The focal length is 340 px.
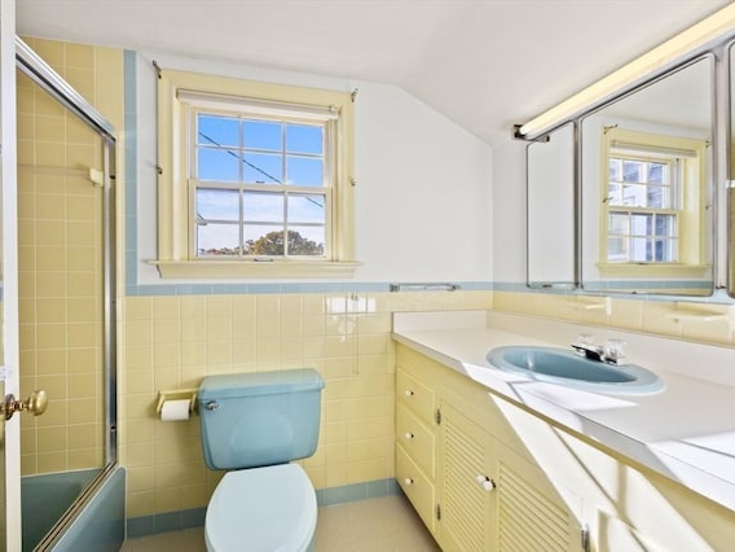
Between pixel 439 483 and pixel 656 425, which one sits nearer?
pixel 656 425

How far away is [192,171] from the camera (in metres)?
1.65

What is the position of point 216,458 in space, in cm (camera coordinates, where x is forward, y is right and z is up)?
(138, -63, -76)

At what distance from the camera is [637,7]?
3.59 feet

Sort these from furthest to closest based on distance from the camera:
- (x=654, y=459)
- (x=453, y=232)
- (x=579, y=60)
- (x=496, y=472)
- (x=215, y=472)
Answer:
1. (x=453, y=232)
2. (x=215, y=472)
3. (x=579, y=60)
4. (x=496, y=472)
5. (x=654, y=459)

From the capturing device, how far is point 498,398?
1069 mm

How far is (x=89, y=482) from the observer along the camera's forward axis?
1365mm

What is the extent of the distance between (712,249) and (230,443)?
1.84 m

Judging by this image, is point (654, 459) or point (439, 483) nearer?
point (654, 459)

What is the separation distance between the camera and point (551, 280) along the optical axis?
5.58ft

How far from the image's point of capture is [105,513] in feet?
4.33

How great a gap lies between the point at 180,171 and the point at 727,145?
206 cm

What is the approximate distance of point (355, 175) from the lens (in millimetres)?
1814

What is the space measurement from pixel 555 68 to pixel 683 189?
0.67m

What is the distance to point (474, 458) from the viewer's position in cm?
119

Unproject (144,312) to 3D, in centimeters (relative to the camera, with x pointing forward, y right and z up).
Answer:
(153, -105, -17)

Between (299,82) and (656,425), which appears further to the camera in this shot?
(299,82)

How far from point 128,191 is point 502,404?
1.78 m

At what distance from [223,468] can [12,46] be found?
154 centimetres

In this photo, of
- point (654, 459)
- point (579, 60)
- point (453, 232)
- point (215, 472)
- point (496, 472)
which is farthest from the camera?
point (453, 232)

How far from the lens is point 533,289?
5.88ft

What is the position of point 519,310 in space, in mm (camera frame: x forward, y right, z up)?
(1872, 811, -185)

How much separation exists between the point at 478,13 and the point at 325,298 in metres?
1.38
